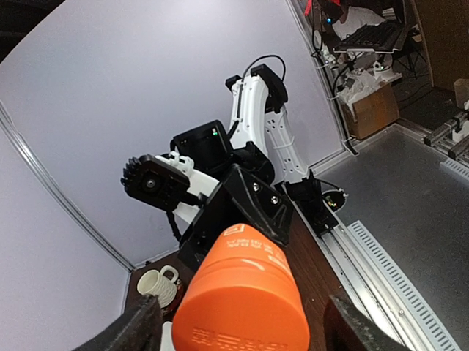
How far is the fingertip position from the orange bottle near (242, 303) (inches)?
Measured at the fingertips, my distance to the orange bottle near (242, 303) is 0.8 inches.

